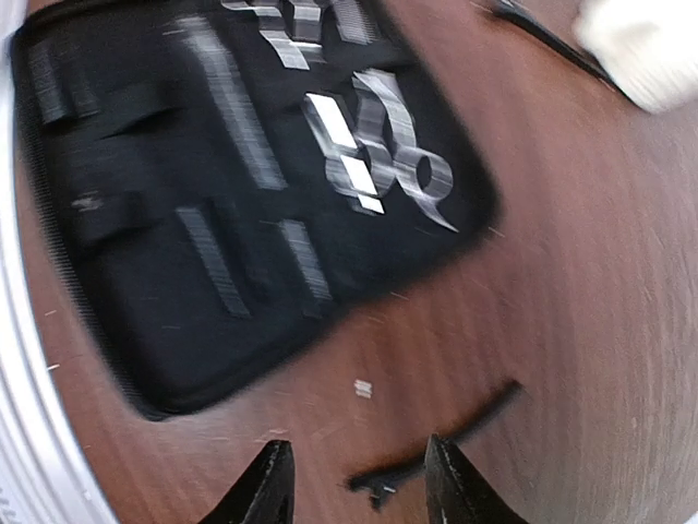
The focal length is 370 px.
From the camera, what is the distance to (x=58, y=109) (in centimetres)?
12.5

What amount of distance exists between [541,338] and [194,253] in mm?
197

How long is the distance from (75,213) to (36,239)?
7.6 cm

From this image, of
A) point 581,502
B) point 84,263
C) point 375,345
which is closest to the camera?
point 84,263

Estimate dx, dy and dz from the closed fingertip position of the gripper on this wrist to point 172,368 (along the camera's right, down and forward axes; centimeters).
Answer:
(-7.8, -0.9, 4.6)

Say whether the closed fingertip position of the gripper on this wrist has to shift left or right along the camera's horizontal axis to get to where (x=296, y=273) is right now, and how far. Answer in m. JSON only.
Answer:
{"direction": "left", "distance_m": 0.028}

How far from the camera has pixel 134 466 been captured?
169 mm

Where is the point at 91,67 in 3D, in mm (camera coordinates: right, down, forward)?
(-133, -97, 136)

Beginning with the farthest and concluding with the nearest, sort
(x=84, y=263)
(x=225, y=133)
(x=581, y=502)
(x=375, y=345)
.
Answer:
1. (x=581, y=502)
2. (x=375, y=345)
3. (x=225, y=133)
4. (x=84, y=263)

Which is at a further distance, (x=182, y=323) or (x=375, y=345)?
(x=375, y=345)

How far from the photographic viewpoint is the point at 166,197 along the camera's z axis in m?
0.15

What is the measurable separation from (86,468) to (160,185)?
18.5cm

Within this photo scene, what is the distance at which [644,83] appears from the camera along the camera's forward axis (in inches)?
7.44

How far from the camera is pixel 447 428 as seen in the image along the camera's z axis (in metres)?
0.19

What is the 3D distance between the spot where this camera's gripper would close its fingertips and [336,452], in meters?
0.11

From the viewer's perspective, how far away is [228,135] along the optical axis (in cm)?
16.4

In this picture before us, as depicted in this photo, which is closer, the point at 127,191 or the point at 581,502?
the point at 127,191

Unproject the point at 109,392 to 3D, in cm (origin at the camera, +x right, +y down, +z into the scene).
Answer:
(-13.8, 7.5, 16.8)

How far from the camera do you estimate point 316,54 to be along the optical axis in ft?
0.56

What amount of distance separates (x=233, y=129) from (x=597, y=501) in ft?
1.23

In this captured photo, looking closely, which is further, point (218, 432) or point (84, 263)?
point (218, 432)

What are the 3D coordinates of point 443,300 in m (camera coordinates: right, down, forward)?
(0.047, 0.022, 0.193)

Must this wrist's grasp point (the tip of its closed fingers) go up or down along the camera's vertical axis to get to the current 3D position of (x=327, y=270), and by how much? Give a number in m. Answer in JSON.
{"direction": "up", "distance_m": 0.050}

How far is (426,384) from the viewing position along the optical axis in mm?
192

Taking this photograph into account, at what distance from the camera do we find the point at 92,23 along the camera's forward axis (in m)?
0.14

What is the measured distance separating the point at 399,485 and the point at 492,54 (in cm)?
26.8
